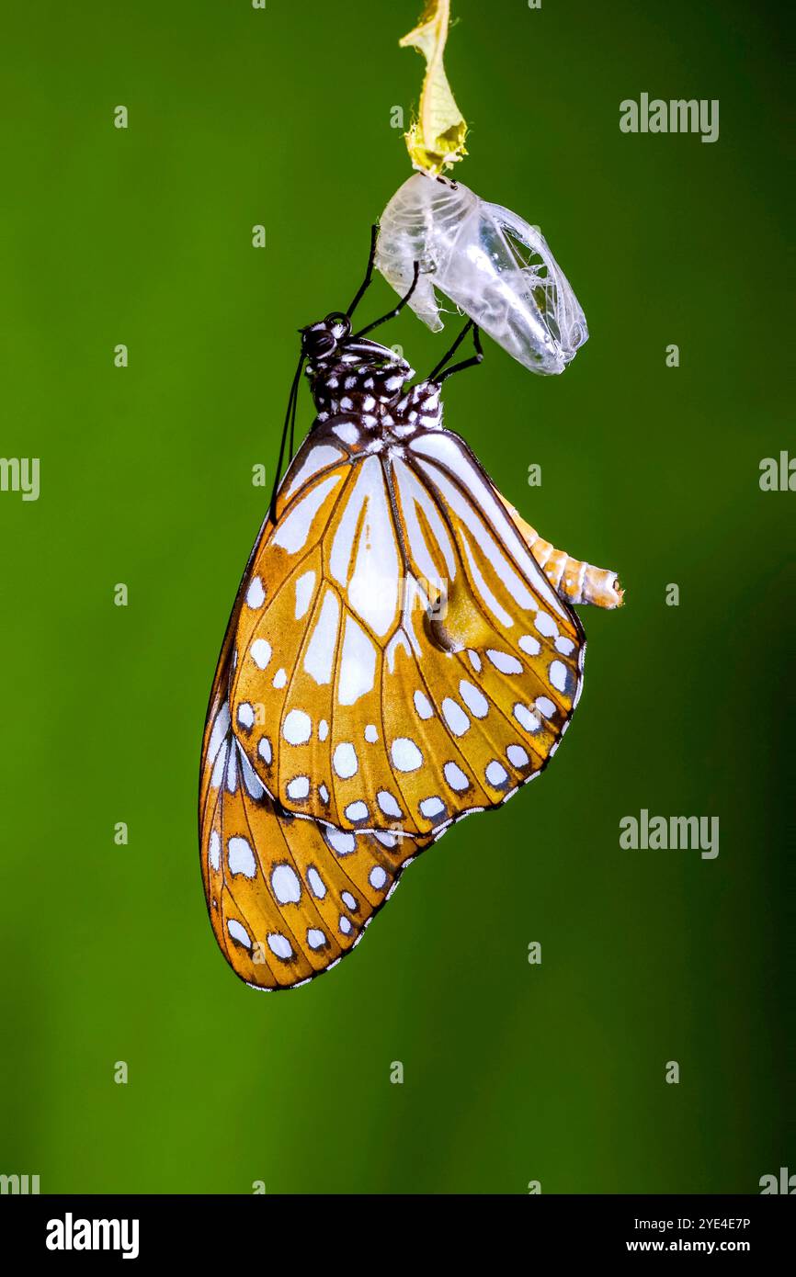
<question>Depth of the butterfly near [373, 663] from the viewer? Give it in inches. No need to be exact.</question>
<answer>Roughly 6 in from the viewpoint.</answer>
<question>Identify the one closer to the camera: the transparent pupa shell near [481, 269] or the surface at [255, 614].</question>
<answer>The transparent pupa shell near [481, 269] sits closer.</answer>
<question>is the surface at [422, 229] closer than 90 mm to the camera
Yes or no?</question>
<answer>No</answer>
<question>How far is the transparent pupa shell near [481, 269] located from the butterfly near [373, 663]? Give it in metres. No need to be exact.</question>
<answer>Around 0.04 m.</answer>
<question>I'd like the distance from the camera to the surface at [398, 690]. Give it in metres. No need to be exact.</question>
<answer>Roughly 0.14 m.</answer>
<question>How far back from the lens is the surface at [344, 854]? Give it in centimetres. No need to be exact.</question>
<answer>I'd say 15 cm.</answer>
